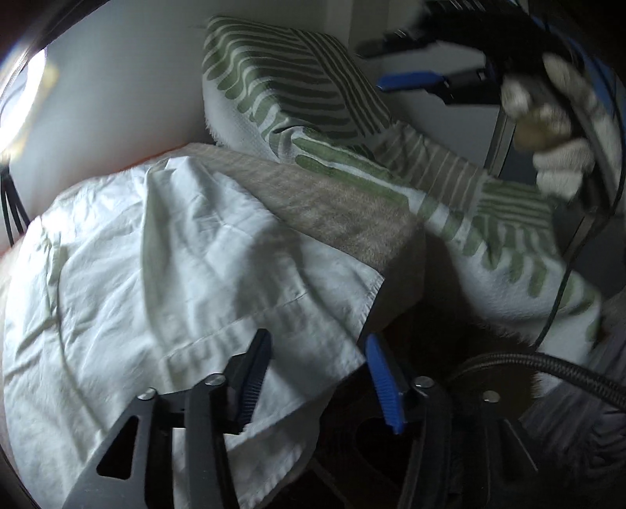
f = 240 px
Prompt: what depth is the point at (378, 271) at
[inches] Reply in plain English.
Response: Relative to the camera, the point at (378, 271) sits at a depth of 7.8 in.

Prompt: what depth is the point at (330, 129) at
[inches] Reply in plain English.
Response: Relative to the camera, the point at (330, 129) sits at a depth of 21.8 in.

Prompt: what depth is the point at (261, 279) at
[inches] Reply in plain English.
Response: Relative to the camera, the point at (261, 279) sits at a depth of 6.7 in.

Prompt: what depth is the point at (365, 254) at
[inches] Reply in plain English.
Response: Relative to the camera, the point at (365, 254) sits at a depth of 8.2 in.

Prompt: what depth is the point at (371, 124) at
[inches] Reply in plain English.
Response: Relative to the camera, the point at (371, 124) sits at a depth of 27.1 in.

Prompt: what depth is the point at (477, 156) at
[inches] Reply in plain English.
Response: Relative to the camera, the point at (477, 156) sits at a depth of 43.0 in.

